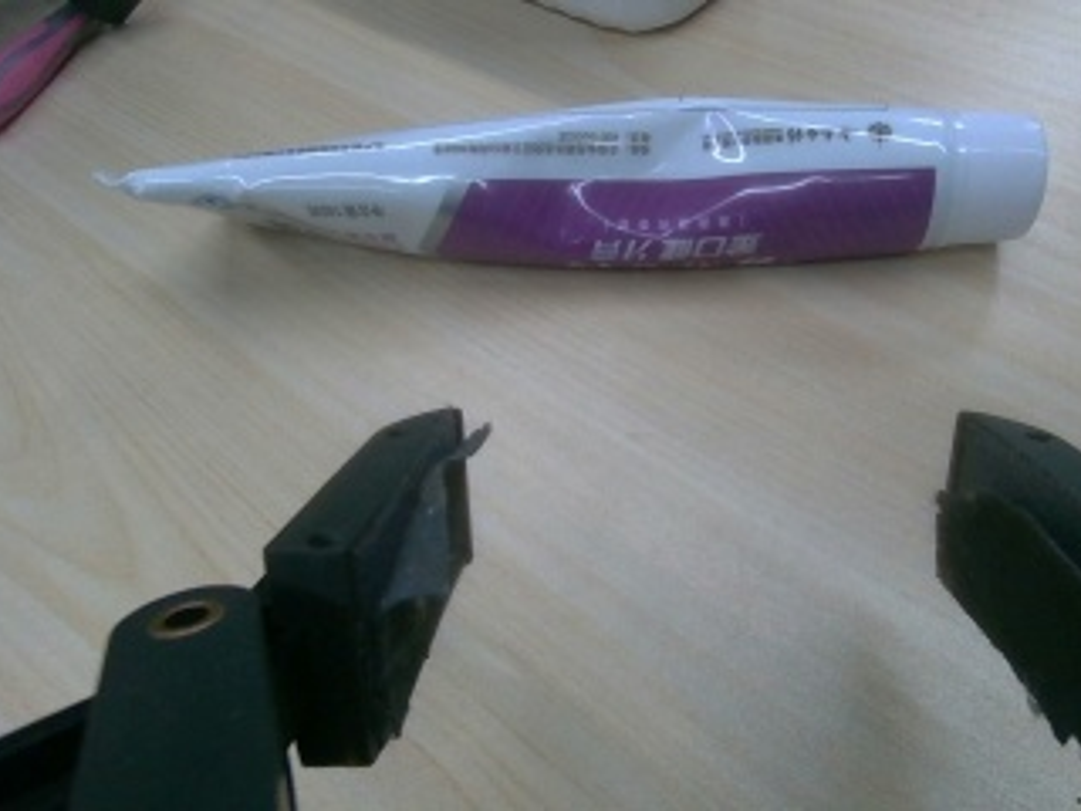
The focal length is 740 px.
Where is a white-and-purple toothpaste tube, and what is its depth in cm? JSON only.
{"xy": [633, 187], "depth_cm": 15.7}
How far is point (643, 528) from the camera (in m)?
0.141
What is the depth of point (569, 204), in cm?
15.8
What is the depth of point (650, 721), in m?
0.124
